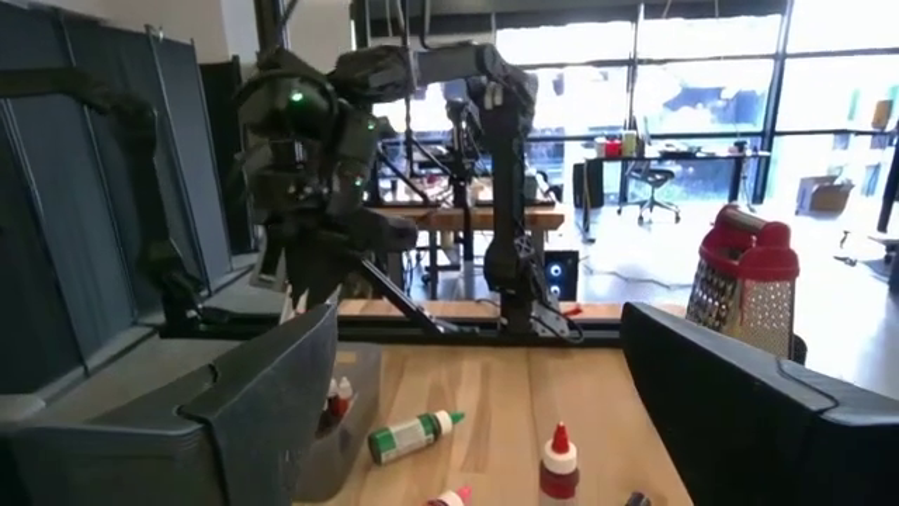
Question: What would it take, sideways and vertically, for the arm to point at the red-capped bottle at column 559, row 475, in centimetres? Reply in plain English.
Answer: 8 cm to the right and 26 cm down to line up with the red-capped bottle at column 559, row 475.

Question: Measured only along the gripper's pointing direction, how far away from the fingertips is the red-capped bottle at column 559, row 475, in centimetres? Reply in plain English.
Answer: 19 cm.

